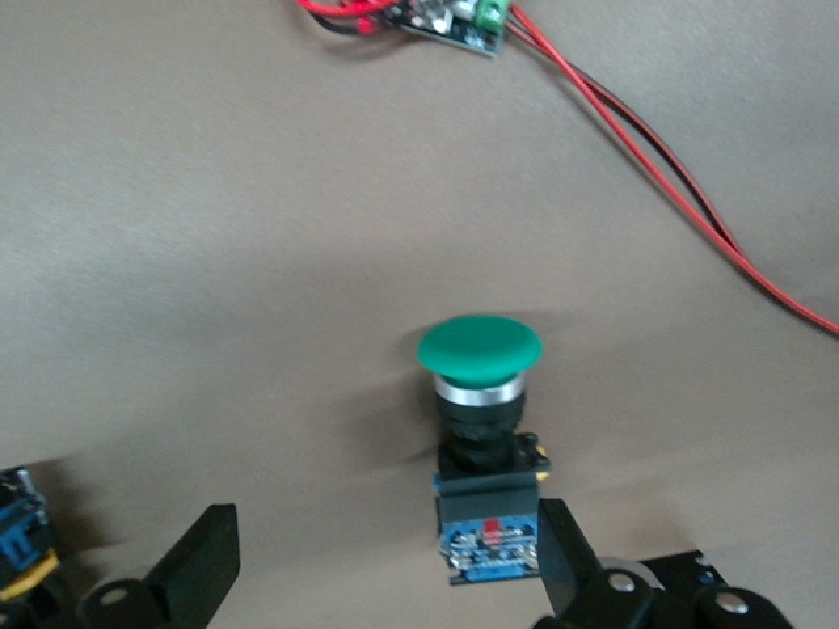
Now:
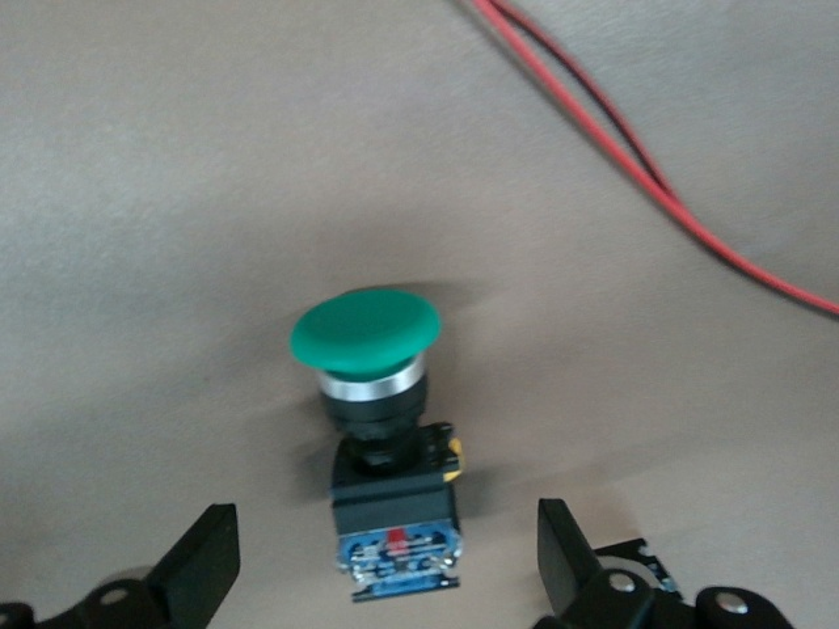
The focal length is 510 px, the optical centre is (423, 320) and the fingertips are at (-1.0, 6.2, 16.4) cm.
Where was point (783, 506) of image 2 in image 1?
[829, 527]
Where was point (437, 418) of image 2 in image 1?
[528, 427]
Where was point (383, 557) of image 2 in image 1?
[479, 545]
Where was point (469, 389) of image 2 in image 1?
[554, 404]
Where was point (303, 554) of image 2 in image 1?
[407, 539]
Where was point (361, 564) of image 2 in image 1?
[459, 550]
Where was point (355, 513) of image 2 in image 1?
[457, 504]
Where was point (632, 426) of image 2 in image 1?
[693, 445]
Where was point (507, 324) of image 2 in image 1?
[591, 349]
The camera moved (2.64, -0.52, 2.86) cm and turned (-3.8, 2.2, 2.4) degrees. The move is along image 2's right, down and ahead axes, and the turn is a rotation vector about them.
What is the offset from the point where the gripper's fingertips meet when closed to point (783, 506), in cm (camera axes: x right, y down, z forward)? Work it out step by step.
Match in image 1: (829, 527)
Lens distortion: small
With the camera's turn undone = (829, 527) rotated by (3.8, -2.2, -2.4) degrees = (796, 468)
Parallax in y = 468 - 506 = -38 px
Pixels from centre = 468 - 320 = 148 px
Depth = (focal length * move down - pixels from centre * move ahead) / parallax = (510 * (-0.52) - 148 * 2.86) / (-38) = (-265.2 - 423.28) / (-38) = -688.48 / (-38) = 18.1 cm
Right of the camera: about 12.9 cm
Down from the camera: about 6.7 cm
From the fingertips = (right, down, depth) - fingertips = (12.9, 6.7, 18.1) - (-1.0, 6.2, 16.4) = (13.9, 0.5, 1.7) cm
If I closed now, would that point be between the fingertips? no
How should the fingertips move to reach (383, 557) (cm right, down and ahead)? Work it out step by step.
Match in image 1: (479, 545)
Lens distortion: small
With the camera's turn undone = (479, 545) rotated by (3.8, -2.2, -2.4) degrees = (466, 503)
Parallax in x = 466 - 383 = 83 px
Pixels from centre = 466 - 423 = 43 px
Depth = (focal length * move right - pixels from centre * move ahead) / parallax = (510 * 2.64 - 43 * 2.86) / 83 = (1346.4 - 122.98) / 83 = 1223.42 / 83 = 14.7 cm
Right of the camera = (x - centre x) * depth / focal length = (383 - 423) * 14.7 / 510 = -1.2 cm
Down from the camera = (y - centre y) * depth / focal length = (557 - 320) * 14.7 / 510 = 6.8 cm
From the fingertips = (right, down, depth) - fingertips = (-1.2, 6.8, 14.7) - (-1.0, 6.2, 16.4) = (-0.2, 0.6, -1.7) cm
If I closed now, would that point be between the fingertips? yes
